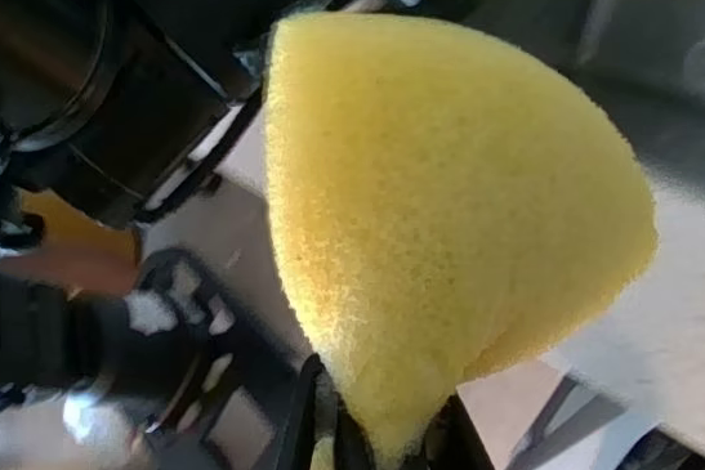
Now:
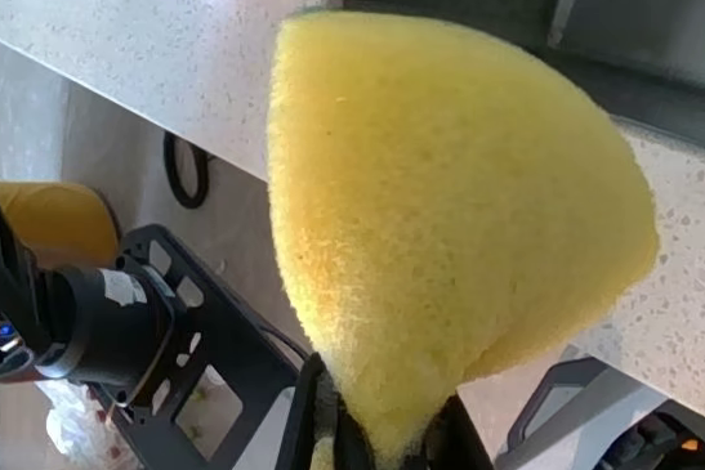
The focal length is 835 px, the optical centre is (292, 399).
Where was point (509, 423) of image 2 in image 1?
[530, 422]
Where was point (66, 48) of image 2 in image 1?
hidden
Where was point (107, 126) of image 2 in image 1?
hidden
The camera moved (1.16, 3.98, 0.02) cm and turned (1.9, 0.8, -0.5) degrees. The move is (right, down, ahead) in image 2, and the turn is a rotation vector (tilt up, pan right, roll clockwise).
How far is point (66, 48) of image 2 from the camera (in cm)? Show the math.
Match in image 1: hidden, so can't triangulate
Depth by eye ≈ 71.7 cm
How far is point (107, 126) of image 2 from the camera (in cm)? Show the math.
Match in image 1: hidden, so can't triangulate
Depth by eye ≈ 233.1 cm
